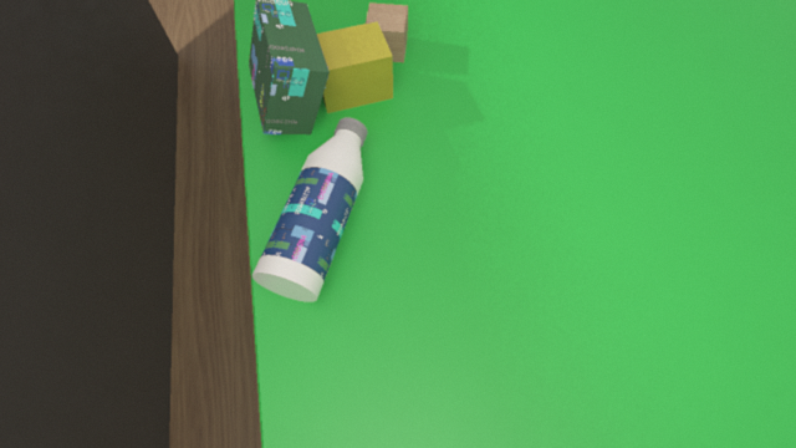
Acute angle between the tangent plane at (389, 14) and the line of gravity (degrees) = 90
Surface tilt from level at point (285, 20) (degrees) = 21
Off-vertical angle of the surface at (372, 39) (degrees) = 90
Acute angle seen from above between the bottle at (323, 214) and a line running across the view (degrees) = 74
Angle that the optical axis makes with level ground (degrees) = 62
